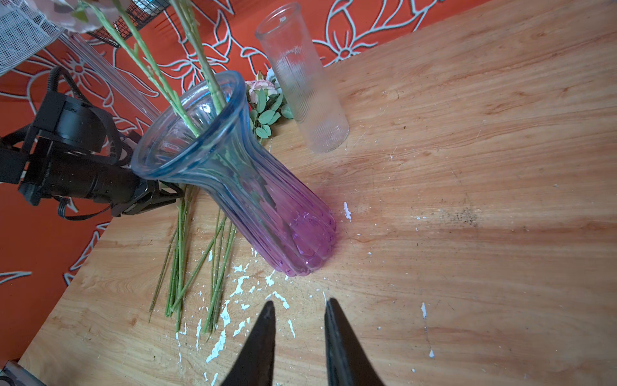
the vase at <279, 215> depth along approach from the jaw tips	117 mm
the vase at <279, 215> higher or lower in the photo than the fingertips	higher
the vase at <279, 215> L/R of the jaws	left
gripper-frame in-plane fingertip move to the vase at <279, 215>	left: 19 mm, down: 32 mm
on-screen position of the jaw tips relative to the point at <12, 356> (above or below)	above
